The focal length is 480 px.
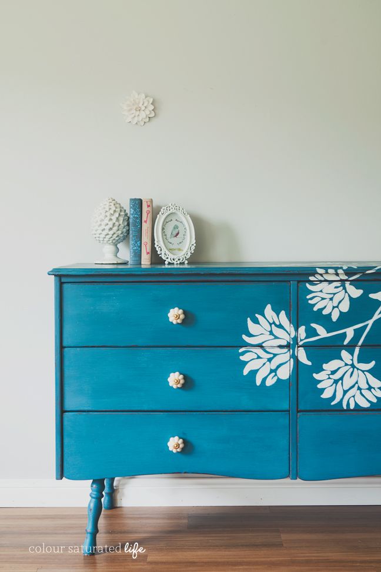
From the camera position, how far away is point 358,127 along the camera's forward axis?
190 centimetres

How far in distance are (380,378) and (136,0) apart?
1.66 metres

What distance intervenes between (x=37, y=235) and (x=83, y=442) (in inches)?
33.6

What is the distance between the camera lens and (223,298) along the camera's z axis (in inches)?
58.5

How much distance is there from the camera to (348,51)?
1.88m

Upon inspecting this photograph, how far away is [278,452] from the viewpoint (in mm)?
1487

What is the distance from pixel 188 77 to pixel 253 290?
37.2 inches

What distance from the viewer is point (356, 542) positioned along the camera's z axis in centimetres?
165

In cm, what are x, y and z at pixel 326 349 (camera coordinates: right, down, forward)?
(42, 20, 149)

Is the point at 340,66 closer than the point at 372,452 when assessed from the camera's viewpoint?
No

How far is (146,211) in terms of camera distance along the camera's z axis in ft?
5.67

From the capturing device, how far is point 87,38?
6.14ft

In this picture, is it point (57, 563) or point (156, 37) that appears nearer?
point (57, 563)

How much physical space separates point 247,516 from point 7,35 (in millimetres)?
2080

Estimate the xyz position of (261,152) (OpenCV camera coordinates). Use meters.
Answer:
(0.28, -0.53, 1.90)

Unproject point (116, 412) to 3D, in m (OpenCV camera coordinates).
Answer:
(-0.23, 0.40, 1.49)

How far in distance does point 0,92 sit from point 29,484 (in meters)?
1.56

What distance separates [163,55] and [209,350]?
1.18 meters

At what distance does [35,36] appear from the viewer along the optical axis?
1870 mm

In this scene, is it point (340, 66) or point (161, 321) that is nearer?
point (161, 321)

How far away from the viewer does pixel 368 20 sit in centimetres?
187
